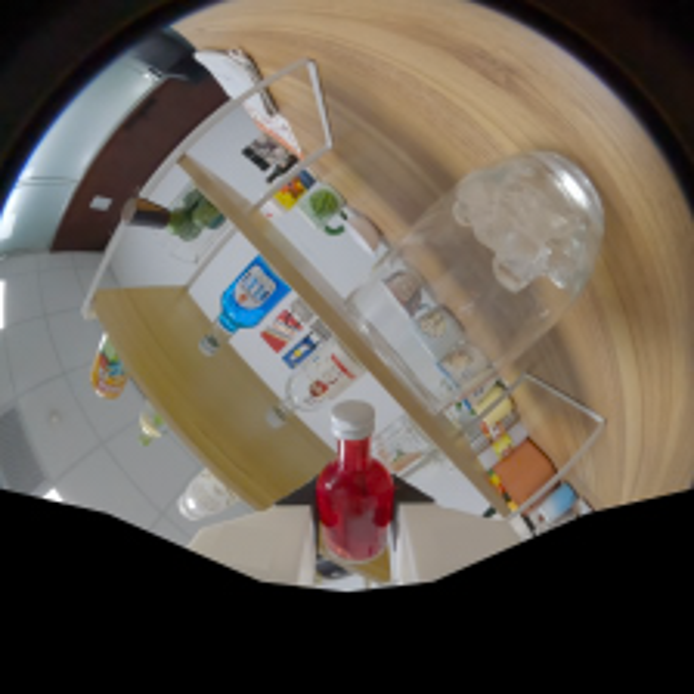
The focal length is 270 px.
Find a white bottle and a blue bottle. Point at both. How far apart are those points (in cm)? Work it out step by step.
White bottle: at (329, 373), depth ≈ 19.7 cm
Blue bottle: at (258, 286), depth ≈ 18.5 cm
Gap in the image plane ≈ 8.1 cm
Depth gap = 19.7 − 18.5 = 1.2 cm
Distance = √(gap in the image plane² + depth gap²) = √(8.1² + 1.2²) = 8.2 cm
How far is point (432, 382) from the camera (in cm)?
8.4
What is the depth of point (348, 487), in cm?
9.6
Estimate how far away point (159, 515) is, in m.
1.10
